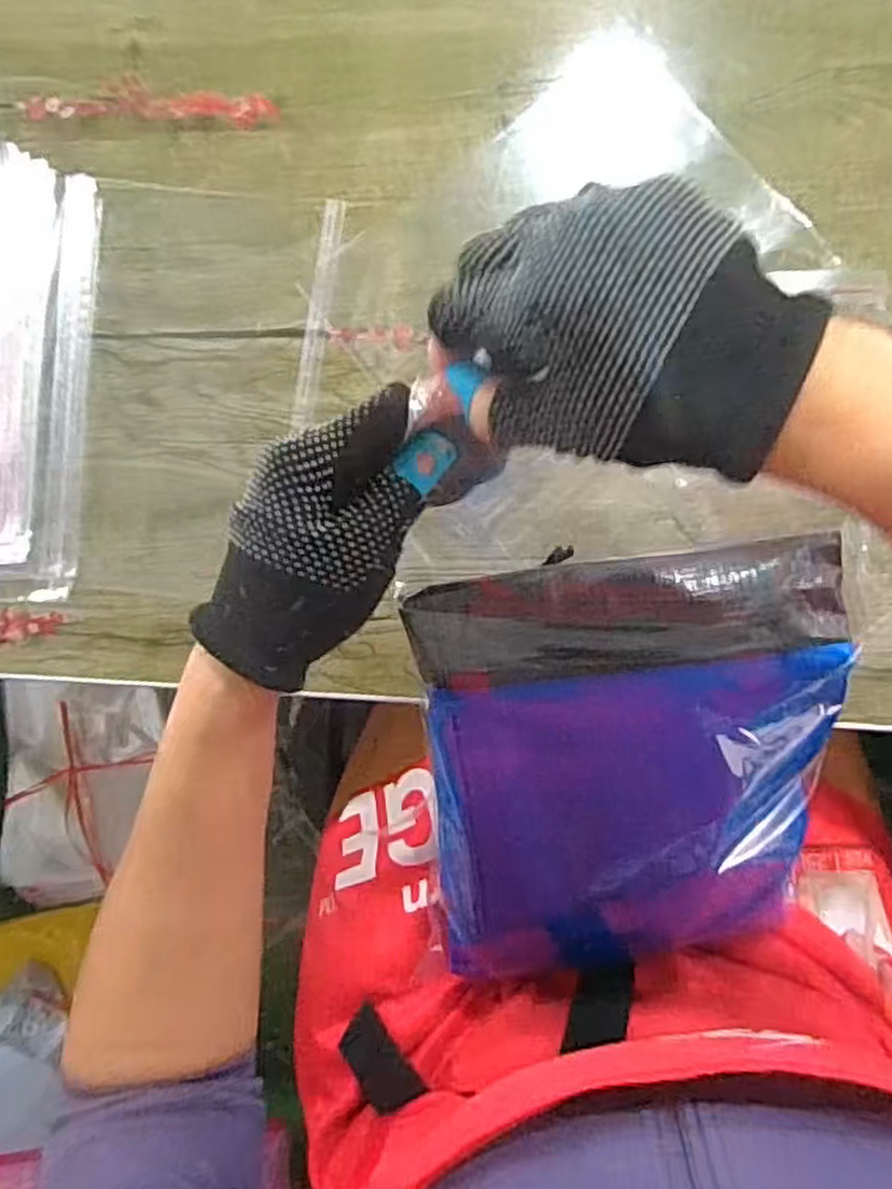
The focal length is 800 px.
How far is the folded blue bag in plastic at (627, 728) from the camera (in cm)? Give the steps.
Endpoints: (425, 717), (856, 658)
Actual size ≈ 21.0 cm
Size in pixels = √((856 - 425)² + (717 - 658)²) = 435 px
Depth = focal length × actual size / size in pixels = 800 × 21.0 / 435 = 38.6 cm
